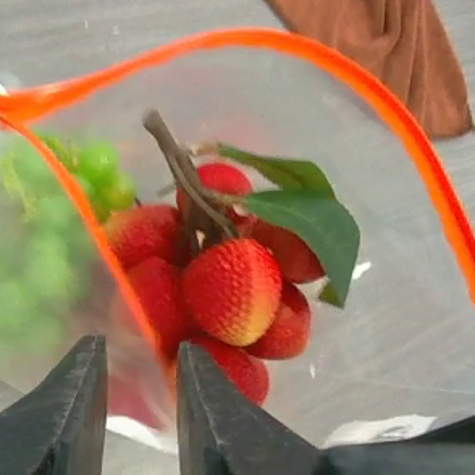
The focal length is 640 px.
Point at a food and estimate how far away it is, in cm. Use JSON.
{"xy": [235, 281], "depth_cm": 22.4}
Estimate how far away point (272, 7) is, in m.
0.508
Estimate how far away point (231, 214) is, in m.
0.244
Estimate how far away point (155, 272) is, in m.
0.249
